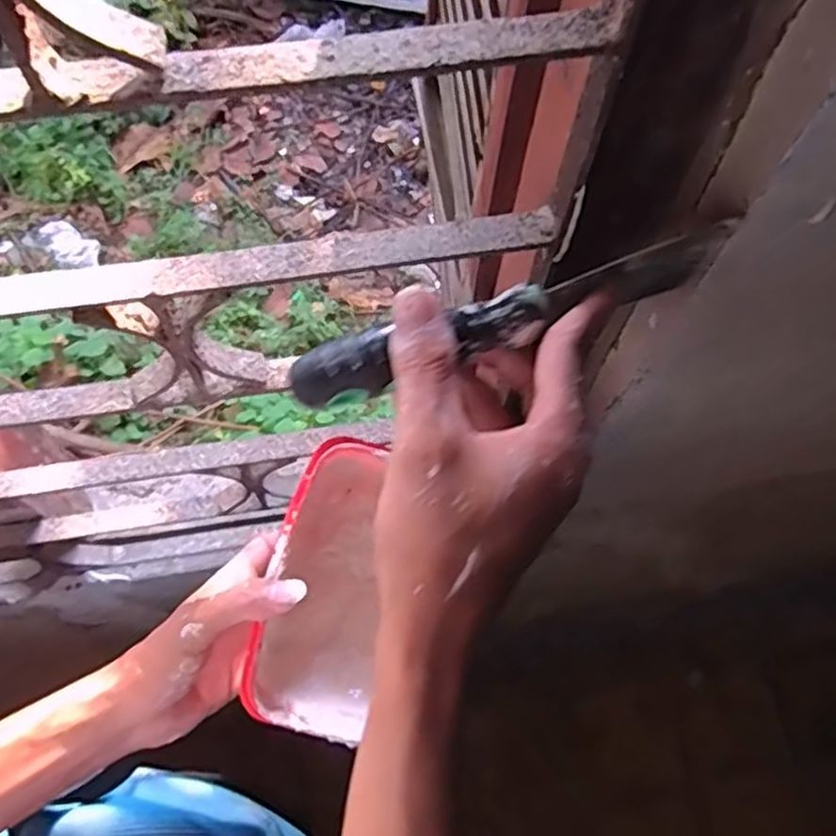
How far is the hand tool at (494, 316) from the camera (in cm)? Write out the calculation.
Opposite edges: (289, 386), (714, 257)
True span across the view ≈ 18.7 cm
Span in pixels = sqrt((714 - 289)^2 + (386 - 257)^2) = 444 px
Focal length ≈ 710 px
Distance from the camera = focal length * true span / span in pixels = 710 * 18.7 / 444 = 29.9 cm
